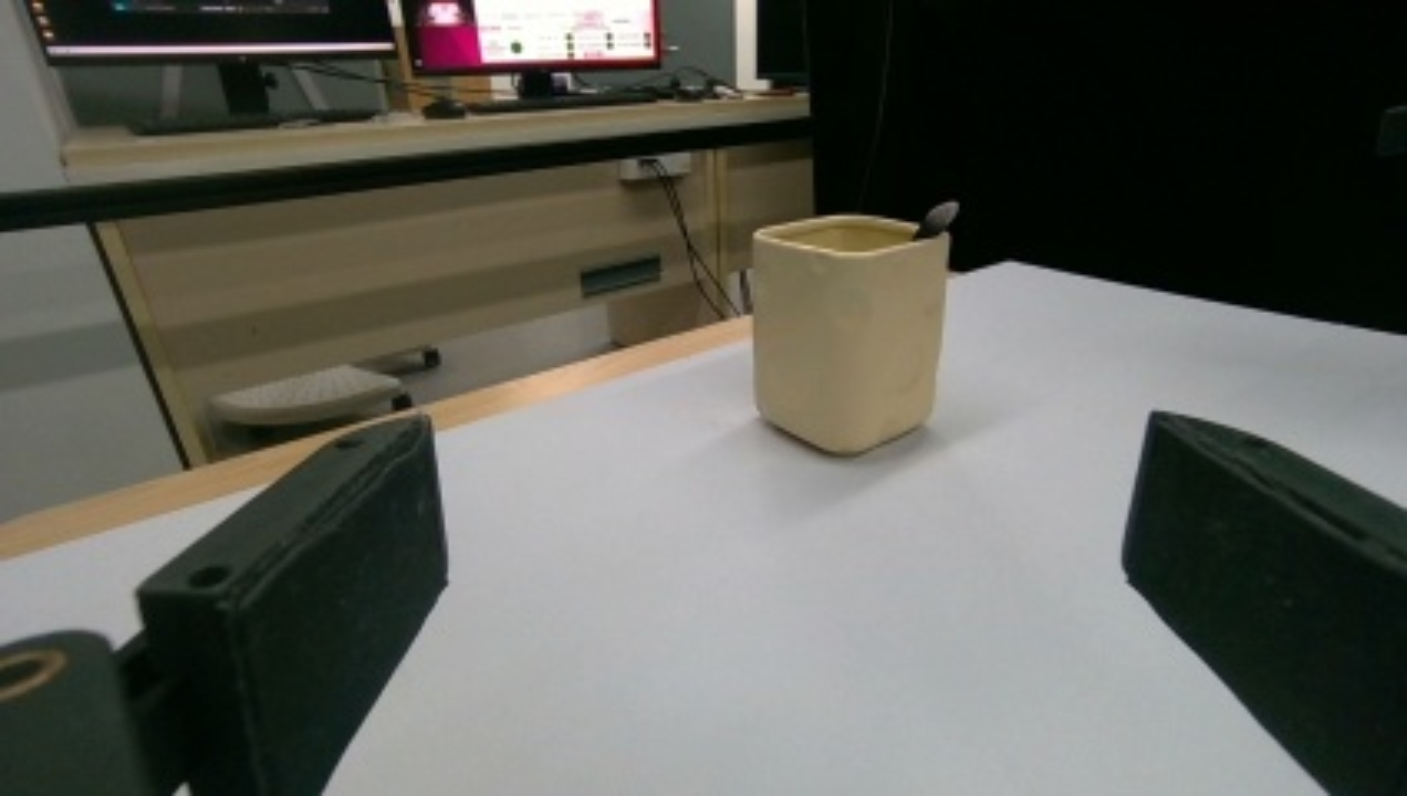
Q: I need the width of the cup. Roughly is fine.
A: approximately 10 cm
